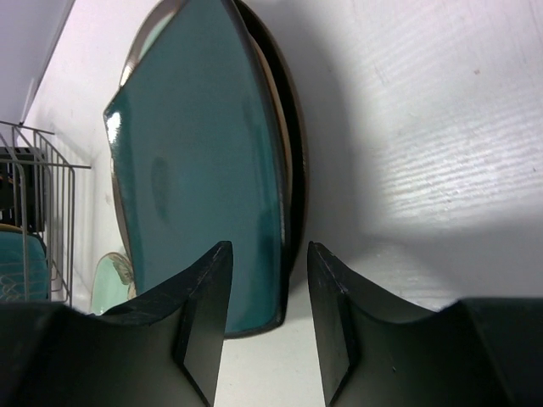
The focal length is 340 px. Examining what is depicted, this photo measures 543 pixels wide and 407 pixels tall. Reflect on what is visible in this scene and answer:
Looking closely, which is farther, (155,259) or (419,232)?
(155,259)

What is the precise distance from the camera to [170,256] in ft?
0.737

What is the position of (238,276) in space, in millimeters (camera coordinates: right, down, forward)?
(-15, 38, 172)

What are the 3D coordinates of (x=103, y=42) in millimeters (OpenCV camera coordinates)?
(-181, -176, 364)

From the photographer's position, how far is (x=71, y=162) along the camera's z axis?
1.597 feet

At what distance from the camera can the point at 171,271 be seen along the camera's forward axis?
0.733 ft

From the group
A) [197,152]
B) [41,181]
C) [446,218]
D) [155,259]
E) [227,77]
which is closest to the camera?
[446,218]

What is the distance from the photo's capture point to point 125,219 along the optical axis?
0.891 feet

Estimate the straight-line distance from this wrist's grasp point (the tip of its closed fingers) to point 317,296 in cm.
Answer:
4.2

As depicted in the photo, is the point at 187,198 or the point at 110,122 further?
the point at 110,122

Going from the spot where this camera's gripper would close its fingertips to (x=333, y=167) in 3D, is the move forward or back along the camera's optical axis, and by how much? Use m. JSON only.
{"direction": "forward", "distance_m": 0.022}

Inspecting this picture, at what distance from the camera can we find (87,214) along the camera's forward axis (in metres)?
0.457

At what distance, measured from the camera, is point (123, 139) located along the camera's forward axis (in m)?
0.259

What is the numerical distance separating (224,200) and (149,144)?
90 mm

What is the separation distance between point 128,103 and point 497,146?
232 millimetres

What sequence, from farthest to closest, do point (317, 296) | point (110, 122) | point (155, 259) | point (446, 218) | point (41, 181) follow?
1. point (41, 181)
2. point (110, 122)
3. point (155, 259)
4. point (446, 218)
5. point (317, 296)

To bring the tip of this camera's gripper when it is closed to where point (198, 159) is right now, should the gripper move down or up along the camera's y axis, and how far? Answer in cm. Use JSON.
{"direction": "up", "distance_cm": 4.5}

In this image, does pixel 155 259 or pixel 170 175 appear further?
pixel 155 259

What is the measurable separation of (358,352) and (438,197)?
9.7cm

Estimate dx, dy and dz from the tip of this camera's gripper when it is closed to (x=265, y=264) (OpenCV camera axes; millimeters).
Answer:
(-1, 9, 8)

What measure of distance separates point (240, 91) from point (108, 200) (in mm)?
307

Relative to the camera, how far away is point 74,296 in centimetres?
54.5

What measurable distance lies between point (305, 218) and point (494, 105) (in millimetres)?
101

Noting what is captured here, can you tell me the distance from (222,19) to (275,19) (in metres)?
0.044

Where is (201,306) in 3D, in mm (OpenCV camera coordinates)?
(-17, 27, 85)

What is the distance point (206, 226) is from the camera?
0.192 m

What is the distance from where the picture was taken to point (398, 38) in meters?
0.142
